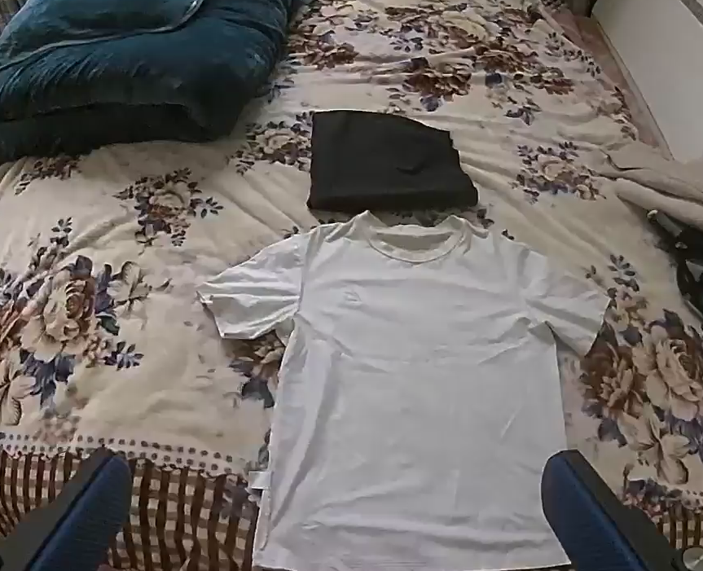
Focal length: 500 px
Question: How far off is pixel column 178, row 518 from whoever took this picture (centimeters)? Return JSON.
Answer: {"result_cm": 63.3}

Question: Estimate, in the real 3D scene, the distance from pixel column 267, row 179 to pixel column 178, row 518. (in centimeters) Return JSON.
Answer: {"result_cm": 65.3}

Question: How far into the scene is pixel column 277, row 541, counting from the camera (centimeters)? Return JSON.
Answer: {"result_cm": 61.9}

Question: Looking at this photo, what's the depth of pixel column 247, row 7 (centimeters)? Return JSON.
Answer: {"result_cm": 106.7}

